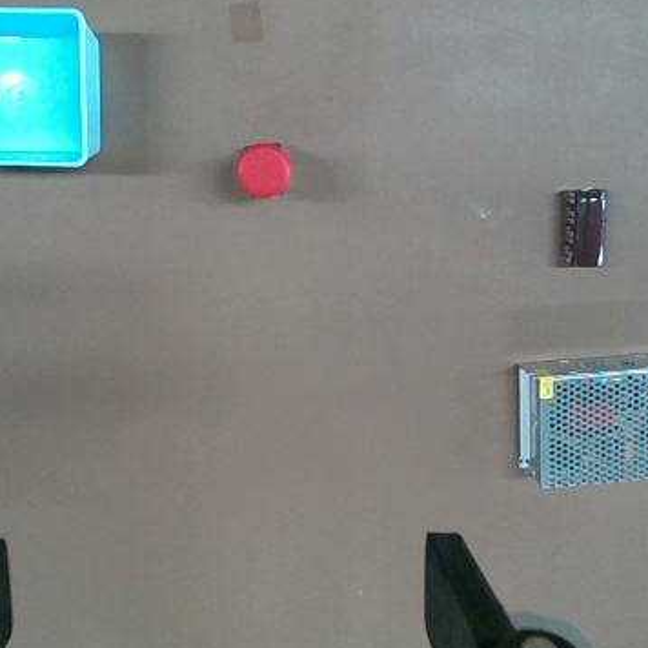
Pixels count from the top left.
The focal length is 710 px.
The physical width of the red button at x=263, y=164 comes out to 38 millimetres.
The estimated depth of the red button at x=263, y=164 from the camera is 502 millimetres.
